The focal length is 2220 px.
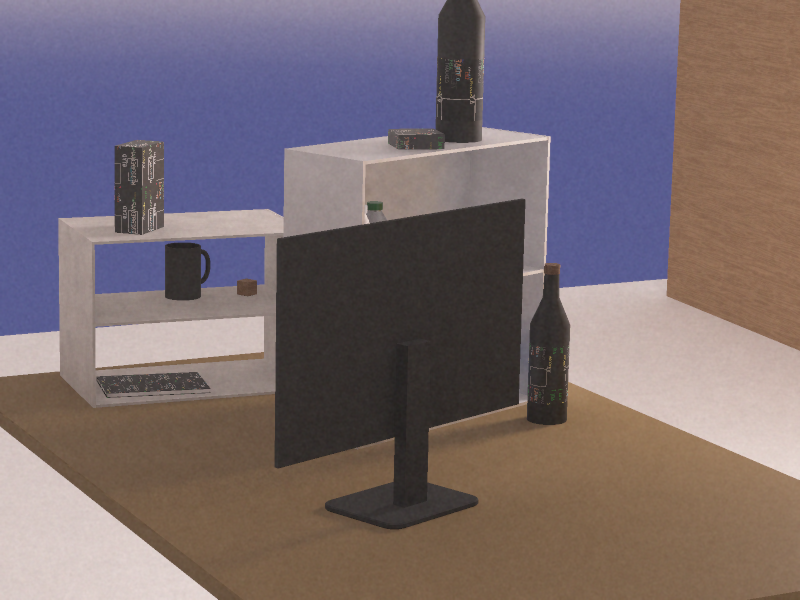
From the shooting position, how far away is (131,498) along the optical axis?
12.034 ft

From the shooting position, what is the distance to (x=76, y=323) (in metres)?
4.322

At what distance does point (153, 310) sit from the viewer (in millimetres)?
4334

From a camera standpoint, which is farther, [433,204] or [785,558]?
[433,204]

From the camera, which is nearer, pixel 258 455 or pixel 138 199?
pixel 258 455

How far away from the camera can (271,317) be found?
4575 mm

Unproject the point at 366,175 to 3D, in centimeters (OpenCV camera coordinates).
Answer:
(-6.3, -23.4, 418.1)

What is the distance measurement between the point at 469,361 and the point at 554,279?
0.482 meters

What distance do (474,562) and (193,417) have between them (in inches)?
37.82

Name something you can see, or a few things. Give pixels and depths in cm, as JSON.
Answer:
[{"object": "box", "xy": [416, 139], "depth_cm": 403.8}, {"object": "book", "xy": [152, 384], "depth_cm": 436.4}]

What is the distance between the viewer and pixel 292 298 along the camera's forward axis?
3.385 meters

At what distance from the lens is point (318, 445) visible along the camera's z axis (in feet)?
11.416

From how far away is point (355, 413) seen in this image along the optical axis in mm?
3532

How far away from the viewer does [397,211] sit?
4.261 m

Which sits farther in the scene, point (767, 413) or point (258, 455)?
point (767, 413)

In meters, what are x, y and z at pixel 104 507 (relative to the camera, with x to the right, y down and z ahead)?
(-0.492, 0.346, 3.699)

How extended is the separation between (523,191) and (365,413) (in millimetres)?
907

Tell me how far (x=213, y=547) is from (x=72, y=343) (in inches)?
41.13
